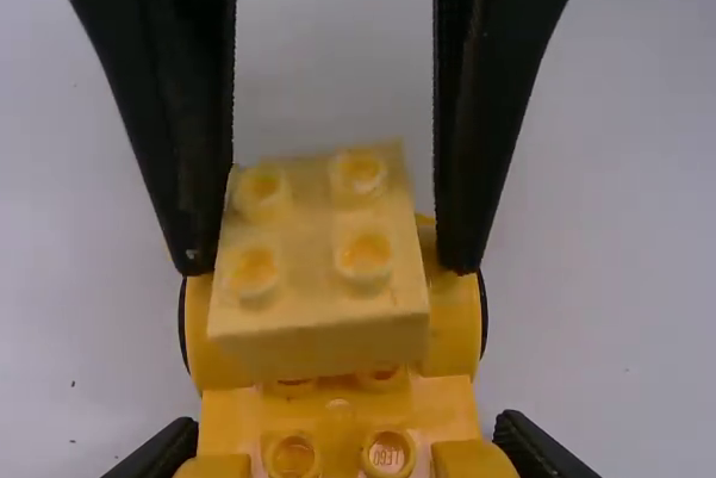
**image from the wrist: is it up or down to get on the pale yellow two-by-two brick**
Up

